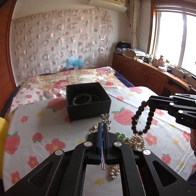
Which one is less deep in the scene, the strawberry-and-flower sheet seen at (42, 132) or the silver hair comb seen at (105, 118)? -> silver hair comb
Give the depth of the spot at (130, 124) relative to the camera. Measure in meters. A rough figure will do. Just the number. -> 0.27
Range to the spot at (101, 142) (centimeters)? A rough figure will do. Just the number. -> 8
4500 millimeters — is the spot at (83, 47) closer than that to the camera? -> yep
